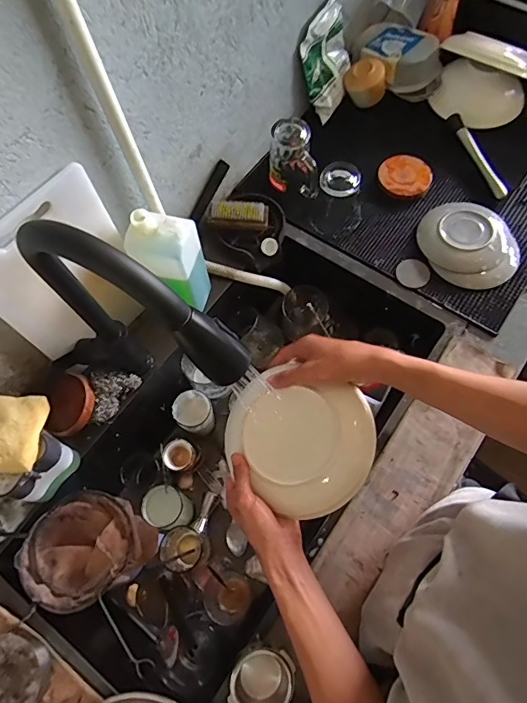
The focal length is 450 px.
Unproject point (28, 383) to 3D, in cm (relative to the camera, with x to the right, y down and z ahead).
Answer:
(-36.7, 5.1, 70.0)

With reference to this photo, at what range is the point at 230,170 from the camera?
2.813 ft

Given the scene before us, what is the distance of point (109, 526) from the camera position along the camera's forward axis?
0.626 metres

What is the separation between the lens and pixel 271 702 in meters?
0.501

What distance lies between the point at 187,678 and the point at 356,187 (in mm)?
864

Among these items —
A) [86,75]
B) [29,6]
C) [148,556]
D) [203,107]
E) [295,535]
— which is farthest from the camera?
[203,107]

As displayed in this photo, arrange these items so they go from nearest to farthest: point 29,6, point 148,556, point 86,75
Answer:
point 29,6, point 86,75, point 148,556

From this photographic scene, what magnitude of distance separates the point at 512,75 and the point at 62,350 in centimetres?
98.6

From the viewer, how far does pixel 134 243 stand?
0.620 metres

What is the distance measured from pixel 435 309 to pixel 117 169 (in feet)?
1.796

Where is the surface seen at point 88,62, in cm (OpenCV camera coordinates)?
(-18.5, -30.6, 47.3)

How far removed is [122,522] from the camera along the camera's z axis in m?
0.632

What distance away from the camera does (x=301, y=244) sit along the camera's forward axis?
0.835 m

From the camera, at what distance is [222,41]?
655 millimetres

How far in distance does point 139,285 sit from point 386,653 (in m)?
0.459

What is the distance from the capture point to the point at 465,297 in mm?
774

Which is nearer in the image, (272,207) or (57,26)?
(57,26)

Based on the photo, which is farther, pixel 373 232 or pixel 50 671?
pixel 373 232

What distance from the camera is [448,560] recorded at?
1.413 feet

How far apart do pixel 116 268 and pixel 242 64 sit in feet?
1.767

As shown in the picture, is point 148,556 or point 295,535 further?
point 148,556

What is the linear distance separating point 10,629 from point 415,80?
1203mm

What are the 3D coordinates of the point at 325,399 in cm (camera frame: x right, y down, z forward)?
(8.1, 6.2, 58.1)
